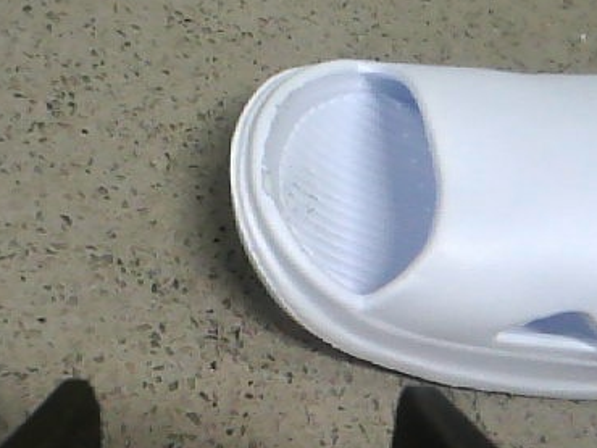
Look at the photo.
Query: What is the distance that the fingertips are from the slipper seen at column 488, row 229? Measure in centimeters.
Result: 10.2 cm
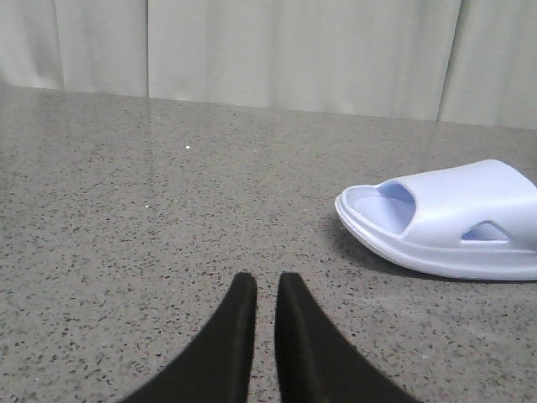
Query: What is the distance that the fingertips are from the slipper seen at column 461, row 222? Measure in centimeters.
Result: 18.8 cm
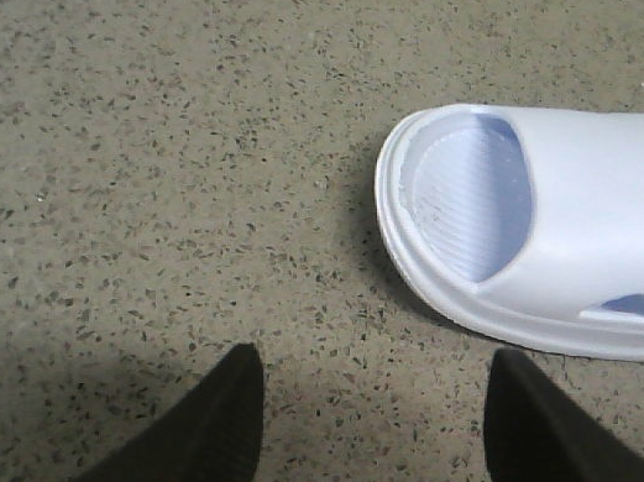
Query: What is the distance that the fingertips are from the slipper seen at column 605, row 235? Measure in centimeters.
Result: 11.2 cm
